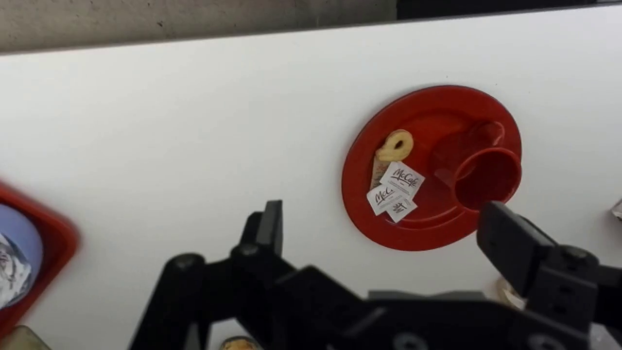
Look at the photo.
How far into the scene is the red mug, counting from the camera?
=> 0.50 metres
At which pixel can you see a glossy red plate, and how far away, in meters?
=> (357, 180), 0.50 metres
what depth is pixel (14, 318) at
=> 0.54 metres
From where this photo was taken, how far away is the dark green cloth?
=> No dark green cloth visible
